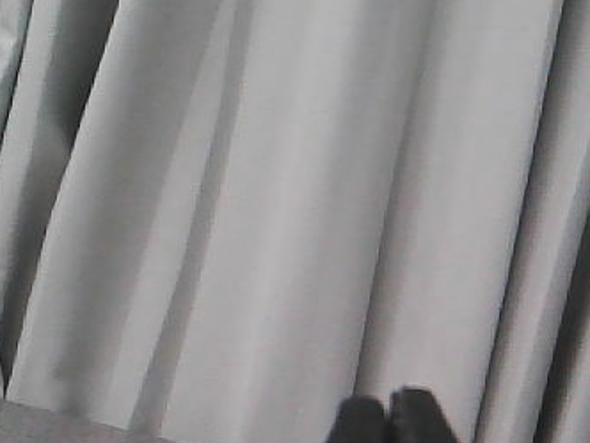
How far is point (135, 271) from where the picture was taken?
roughly 78.6 centimeters
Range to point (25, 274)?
roughly 77.1 centimeters
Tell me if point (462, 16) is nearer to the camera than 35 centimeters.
no
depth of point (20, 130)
roughly 74.3 centimeters
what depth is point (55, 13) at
roughly 73.4 centimeters
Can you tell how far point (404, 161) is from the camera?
roughly 76.4 centimeters
